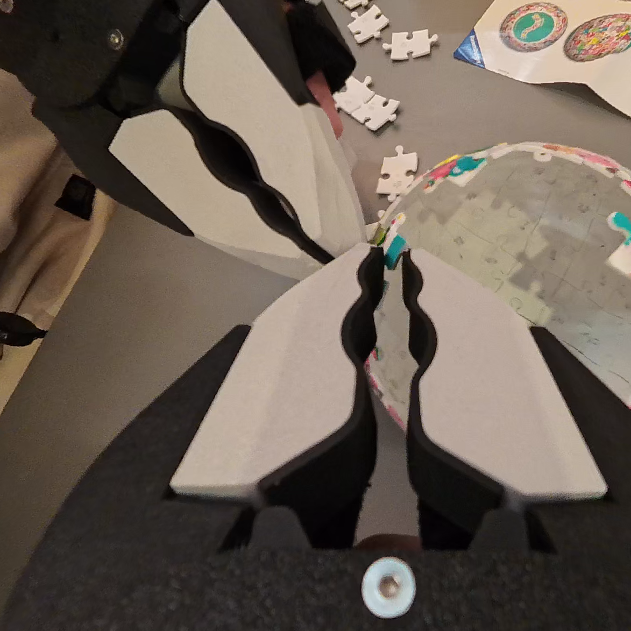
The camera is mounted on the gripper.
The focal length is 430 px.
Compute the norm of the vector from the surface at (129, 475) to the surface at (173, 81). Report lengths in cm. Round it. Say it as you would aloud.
Fourteen centimetres
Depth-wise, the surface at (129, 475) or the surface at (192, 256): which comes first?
The surface at (129, 475)
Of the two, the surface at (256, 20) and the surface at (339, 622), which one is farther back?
The surface at (256, 20)
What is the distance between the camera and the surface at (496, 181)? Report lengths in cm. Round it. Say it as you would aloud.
Twelve centimetres
